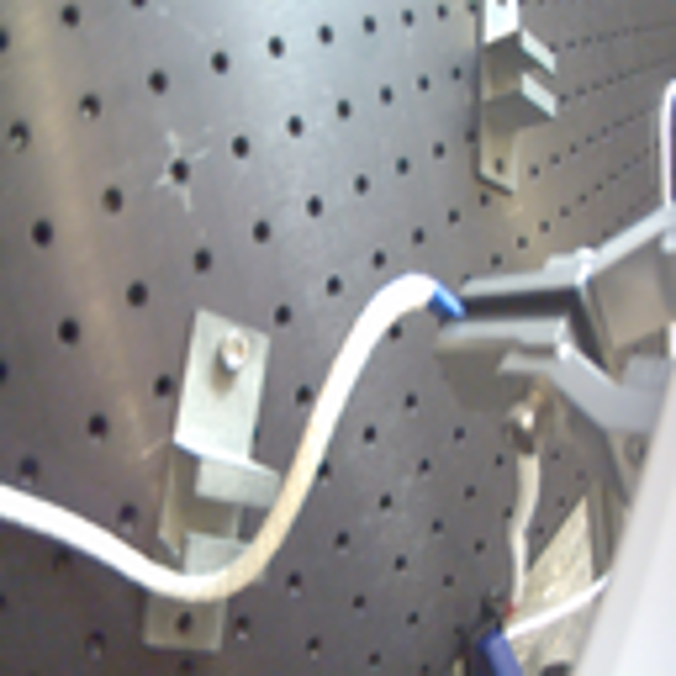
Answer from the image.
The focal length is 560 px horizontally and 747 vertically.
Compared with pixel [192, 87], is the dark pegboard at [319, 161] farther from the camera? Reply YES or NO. YES
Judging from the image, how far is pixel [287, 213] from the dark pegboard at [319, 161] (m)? 0.022 metres
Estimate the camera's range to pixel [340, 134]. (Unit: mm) 219 millimetres
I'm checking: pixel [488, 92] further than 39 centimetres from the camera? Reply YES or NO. NO
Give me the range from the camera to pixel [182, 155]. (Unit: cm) 18.1 centimetres
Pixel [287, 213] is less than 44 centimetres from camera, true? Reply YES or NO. YES
